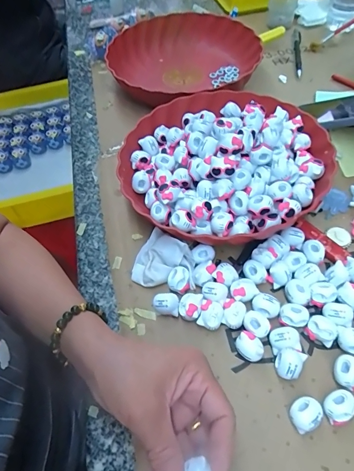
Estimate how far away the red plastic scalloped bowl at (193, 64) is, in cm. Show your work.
Edge pixels: (110, 70), (260, 40)
True size across the view ≈ 24.9 cm
Size in pixels = √((260 - 110)² + (70 - 40)²) = 153 px
Focal length ≈ 340 px
Distance = focal length · true size / size in pixels = 340 · 24.9 / 153 = 55.3 cm
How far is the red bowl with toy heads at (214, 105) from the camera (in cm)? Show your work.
Edge pixels: (117, 167), (335, 167)
True size across the view ≈ 25.7 cm
Size in pixels = 335 - 117 = 218 px
Distance = focal length · true size / size in pixels = 340 · 25.7 / 218 = 40.1 cm
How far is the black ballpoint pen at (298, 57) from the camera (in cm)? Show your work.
Edge pixels: (296, 29), (298, 78)
True size across the view ≈ 8.6 cm
Size in pixels = √((298 - 296)² + (78 - 29)²) = 49 px
Distance = focal length · true size / size in pixels = 340 · 8.6 / 49 = 59.7 cm
